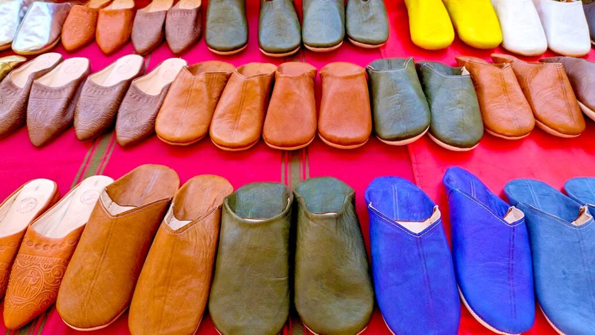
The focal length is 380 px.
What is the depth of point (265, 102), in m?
0.652
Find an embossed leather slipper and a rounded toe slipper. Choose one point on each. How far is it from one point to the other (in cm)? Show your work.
Embossed leather slipper: pixel (48, 253), depth ~ 50.4 cm
Rounded toe slipper: pixel (411, 260), depth ~ 47.8 cm
Offset in the image plane ~ 47.3 cm
Depth offset = 50.4 - 47.8 = 2.6 cm
Straight-line distance = sqrt(offset in the image plane**2 + depth offset**2) = sqrt(47.3**2 + 2.6**2) = 47.4 cm
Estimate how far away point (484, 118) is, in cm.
63.2
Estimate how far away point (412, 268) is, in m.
0.475
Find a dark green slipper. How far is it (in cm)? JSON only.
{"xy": [330, 260], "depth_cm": 47.7}
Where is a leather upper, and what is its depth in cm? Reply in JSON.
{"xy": [115, 246], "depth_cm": 49.0}
